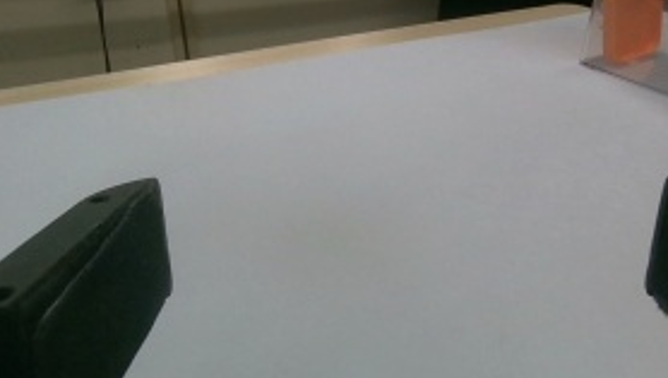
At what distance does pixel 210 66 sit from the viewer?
48.8 centimetres

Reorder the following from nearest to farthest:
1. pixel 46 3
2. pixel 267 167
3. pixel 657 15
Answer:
pixel 267 167
pixel 657 15
pixel 46 3

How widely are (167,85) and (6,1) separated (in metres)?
1.068

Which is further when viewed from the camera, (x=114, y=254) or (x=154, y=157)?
(x=154, y=157)

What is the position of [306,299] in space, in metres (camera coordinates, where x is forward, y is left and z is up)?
(0.214, 0.011, -0.045)

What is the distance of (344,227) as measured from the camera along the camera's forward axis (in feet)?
0.832

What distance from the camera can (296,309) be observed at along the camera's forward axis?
0.688 feet

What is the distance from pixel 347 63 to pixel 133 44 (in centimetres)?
113.6

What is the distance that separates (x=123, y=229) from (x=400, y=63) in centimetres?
39.0

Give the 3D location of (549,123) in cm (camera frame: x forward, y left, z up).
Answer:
(34.9, -14.7, 4.4)

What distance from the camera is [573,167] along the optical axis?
301mm

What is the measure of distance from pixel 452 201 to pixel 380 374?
115 millimetres

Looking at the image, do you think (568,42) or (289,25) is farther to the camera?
(289,25)

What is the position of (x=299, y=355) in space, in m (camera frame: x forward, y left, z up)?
(0.192, 0.012, -0.060)

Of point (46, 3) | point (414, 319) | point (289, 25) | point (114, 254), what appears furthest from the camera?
point (289, 25)

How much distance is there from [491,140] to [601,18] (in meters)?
0.187

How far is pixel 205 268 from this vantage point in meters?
0.229

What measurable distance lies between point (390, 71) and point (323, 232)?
22.0 cm

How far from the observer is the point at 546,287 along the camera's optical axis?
220mm

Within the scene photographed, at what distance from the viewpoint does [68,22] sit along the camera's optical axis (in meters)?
1.277

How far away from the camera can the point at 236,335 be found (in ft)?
0.651

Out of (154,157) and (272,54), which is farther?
(272,54)

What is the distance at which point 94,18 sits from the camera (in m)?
1.303
